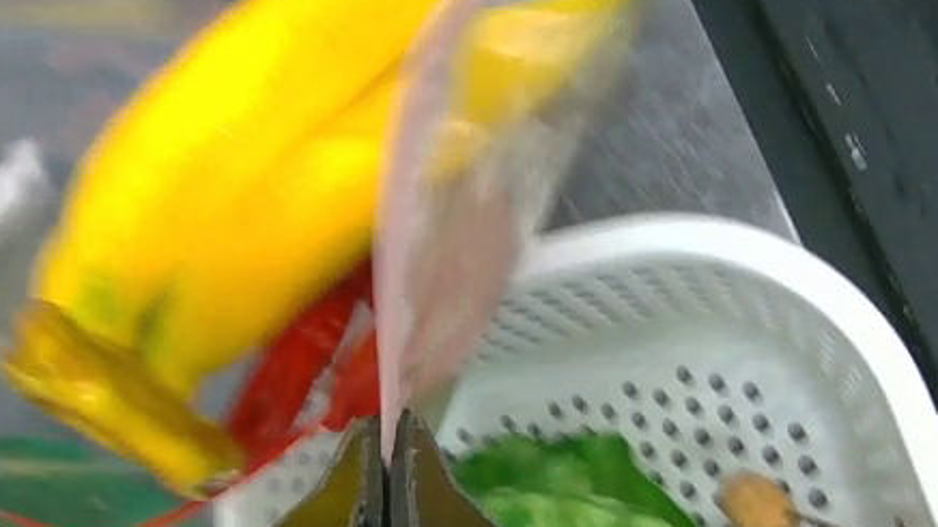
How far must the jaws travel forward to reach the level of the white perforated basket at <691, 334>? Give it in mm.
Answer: Approximately 117 mm
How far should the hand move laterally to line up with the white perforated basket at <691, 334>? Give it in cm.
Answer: 11.0 cm to the right
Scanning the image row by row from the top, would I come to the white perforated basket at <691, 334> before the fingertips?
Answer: Yes
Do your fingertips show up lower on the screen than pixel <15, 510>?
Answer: No
